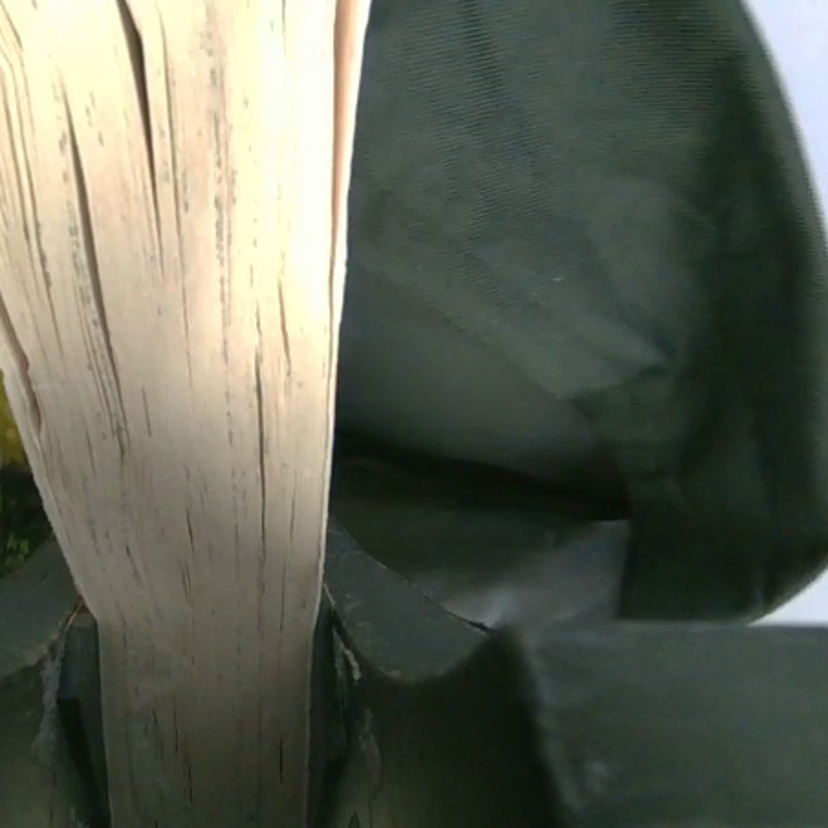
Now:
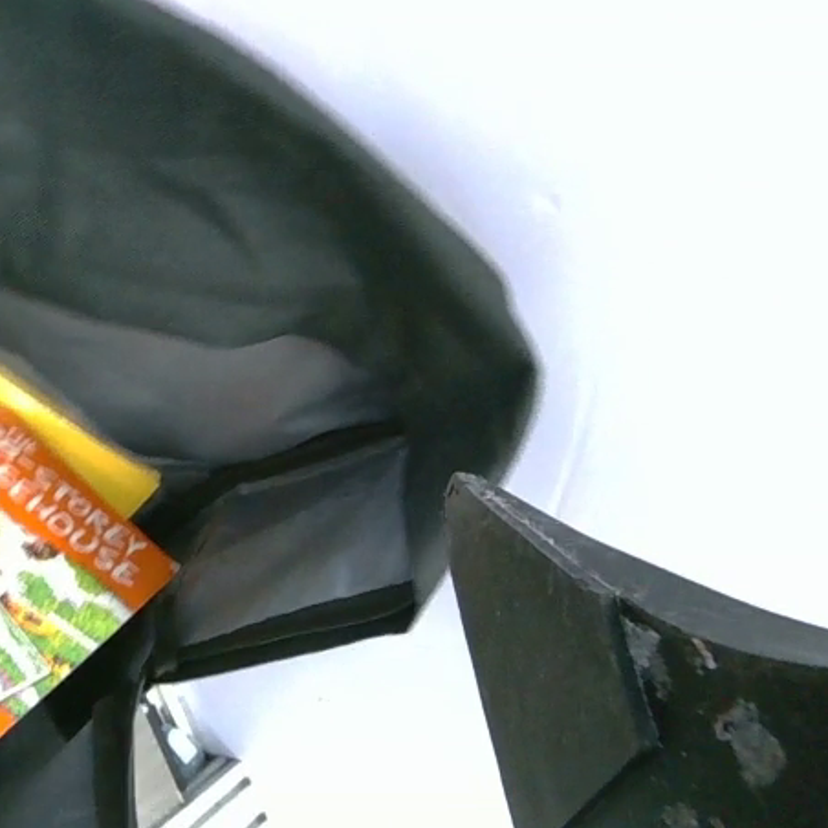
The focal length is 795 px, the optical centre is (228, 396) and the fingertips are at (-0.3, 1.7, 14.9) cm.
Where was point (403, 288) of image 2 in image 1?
[736, 395]
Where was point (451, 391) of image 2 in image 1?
[712, 517]
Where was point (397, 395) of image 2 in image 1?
[641, 487]
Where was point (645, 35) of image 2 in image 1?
out of view
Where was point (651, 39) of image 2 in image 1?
out of view
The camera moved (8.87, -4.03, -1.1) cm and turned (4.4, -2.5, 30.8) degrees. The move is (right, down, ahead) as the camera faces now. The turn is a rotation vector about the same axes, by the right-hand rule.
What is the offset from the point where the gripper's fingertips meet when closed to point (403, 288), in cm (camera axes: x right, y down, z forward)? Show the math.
Same point in image 1: (736, 395)
Lens distortion: small
Without the rotation = (736, 395) rotated by (-4.4, 2.5, -30.8) degrees = (721, 180)
Parallax in x = 721 - 403 = 318 px
Pixels from centre = 721 - 228 = 493 px
Depth = (focal length * move right - pixels from centre * move ahead) / parallax = (795 * 8.87 - 493 * (-1.1)) / 318 = (7051.65 - (-542.3)) / 318 = 7593.95 / 318 = 23.9 cm
Right of the camera = (x - centre x) * depth / focal length = (403 - 228) * 23.9 / 795 = 5.3 cm
Down from the camera = (y - centre y) * depth / focal length = (288 - 396) * 23.9 / 795 = -3.2 cm
Offset = (right, down, depth) - fingertips = (5.3, -3.2, 23.9) - (-0.3, 1.7, 14.9) = (5.6, -4.9, 9.0) cm
Would the fingertips close on that exact spot? no
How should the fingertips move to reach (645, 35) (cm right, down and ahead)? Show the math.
Same point in image 1: out of view, so can't triangulate
Depth ≈ 22.8 cm
Right of the camera ≈ 12.1 cm
Down from the camera ≈ -10.5 cm
Offset = (right, down, depth) - fingertips = (12.1, -10.5, 22.8) - (-0.3, 1.7, 14.9) = (12.4, -12.2, 7.9) cm
Would the fingertips close on that exact spot? no
